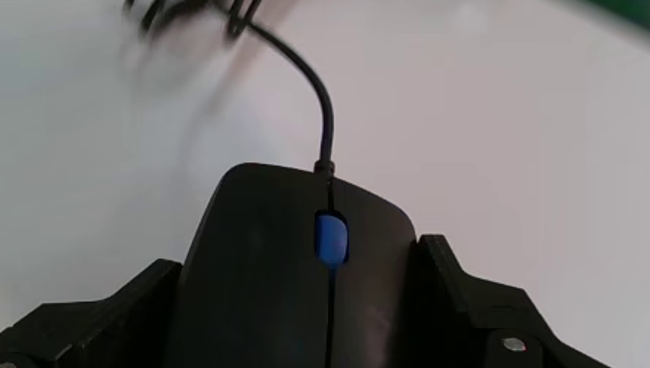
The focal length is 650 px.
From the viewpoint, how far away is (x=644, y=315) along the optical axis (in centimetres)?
26.5

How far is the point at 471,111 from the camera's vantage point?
307 millimetres

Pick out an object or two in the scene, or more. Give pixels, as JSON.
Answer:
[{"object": "black wired mouse", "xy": [291, 367]}]

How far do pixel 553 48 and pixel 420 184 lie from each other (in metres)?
0.13

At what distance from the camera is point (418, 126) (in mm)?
293

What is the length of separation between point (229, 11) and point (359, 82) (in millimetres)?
69

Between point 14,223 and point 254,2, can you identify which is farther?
point 254,2

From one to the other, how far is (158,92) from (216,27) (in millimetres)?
49

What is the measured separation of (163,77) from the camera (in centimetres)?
27.4

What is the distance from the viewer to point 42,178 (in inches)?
9.09

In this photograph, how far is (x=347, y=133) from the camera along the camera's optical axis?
11.05 inches

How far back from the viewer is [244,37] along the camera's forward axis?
0.981ft

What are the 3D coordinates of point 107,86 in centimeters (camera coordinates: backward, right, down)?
(-26.4, -9.0, -4.0)

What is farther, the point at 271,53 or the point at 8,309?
the point at 271,53

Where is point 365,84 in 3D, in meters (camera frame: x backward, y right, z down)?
(-0.300, 0.017, -0.044)

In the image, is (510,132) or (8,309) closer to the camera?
(8,309)

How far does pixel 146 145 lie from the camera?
252mm
